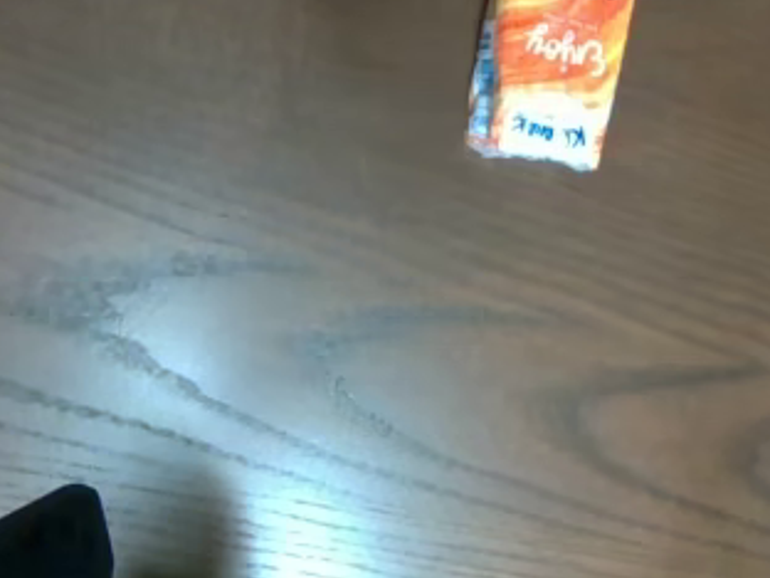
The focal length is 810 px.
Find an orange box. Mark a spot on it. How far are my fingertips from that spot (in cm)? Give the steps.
Where the fingertips would meet: at (481, 532), depth: about 9.5 cm
Orange box: at (558, 20), depth: about 29.7 cm
Forward = object depth - fingertip depth = 29.7 - 9.5 = 20.2 cm
Right of the fingertips: about 2.7 cm
Down from the fingertips: about -11.8 cm
Distance = sqrt(forward^2 + right^2 + down^2) = sqrt(20.2^2 + 2.7^2 + (-11.8)^2) = 23.5 cm
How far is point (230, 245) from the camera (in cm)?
31.7
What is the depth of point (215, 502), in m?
0.333
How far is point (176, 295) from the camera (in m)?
0.316
